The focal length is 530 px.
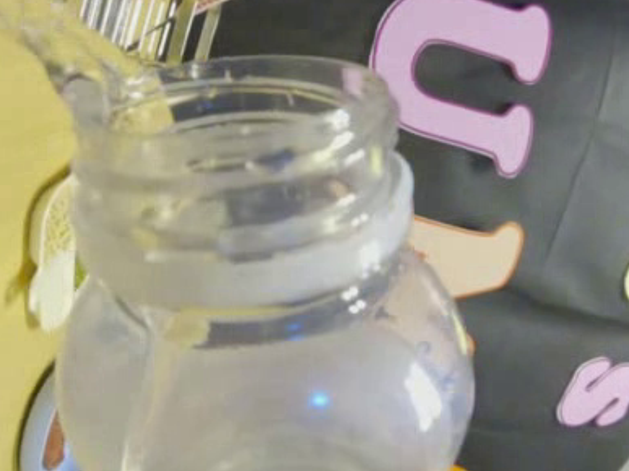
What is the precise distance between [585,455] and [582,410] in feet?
0.606

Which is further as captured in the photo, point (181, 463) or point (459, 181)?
point (459, 181)

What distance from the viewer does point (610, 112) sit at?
34.83 inches

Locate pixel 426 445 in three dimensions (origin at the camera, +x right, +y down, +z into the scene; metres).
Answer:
(0.018, 0.038, 0.077)

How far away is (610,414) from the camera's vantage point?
106.3 cm

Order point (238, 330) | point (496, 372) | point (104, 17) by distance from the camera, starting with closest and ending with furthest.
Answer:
point (238, 330) → point (104, 17) → point (496, 372)

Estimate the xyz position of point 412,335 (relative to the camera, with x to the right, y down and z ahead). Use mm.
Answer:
(15, 17, 78)

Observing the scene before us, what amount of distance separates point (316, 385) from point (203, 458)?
0.83 inches

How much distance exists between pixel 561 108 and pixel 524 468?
0.905 meters

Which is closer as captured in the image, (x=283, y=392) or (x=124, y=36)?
(x=283, y=392)

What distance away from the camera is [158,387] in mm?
70

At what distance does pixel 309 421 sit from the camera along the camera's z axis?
71mm

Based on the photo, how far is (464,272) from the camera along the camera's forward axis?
920 millimetres

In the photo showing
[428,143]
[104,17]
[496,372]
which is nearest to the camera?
[104,17]

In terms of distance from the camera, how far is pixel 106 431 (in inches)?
2.87

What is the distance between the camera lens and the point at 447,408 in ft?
0.264

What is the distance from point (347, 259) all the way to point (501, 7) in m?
0.942

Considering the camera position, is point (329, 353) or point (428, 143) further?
point (428, 143)

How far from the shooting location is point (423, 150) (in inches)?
33.91

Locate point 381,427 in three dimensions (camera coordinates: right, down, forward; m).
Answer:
(0.010, 0.033, 0.074)

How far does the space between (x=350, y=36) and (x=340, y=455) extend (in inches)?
33.03

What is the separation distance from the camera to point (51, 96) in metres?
0.368

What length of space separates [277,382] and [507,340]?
3.263 ft
